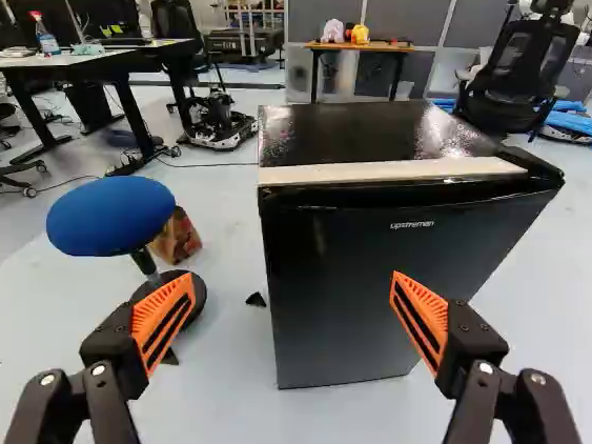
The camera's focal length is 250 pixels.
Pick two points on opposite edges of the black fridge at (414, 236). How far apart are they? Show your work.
Physical span ≈ 43.7 cm
Endpoints: (264, 249), (527, 227)
Span in pixels = √((527 - 264)² + (249 - 227)²) = 264 px
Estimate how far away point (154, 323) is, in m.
0.13
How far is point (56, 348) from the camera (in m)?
0.93
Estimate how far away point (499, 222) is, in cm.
40.0
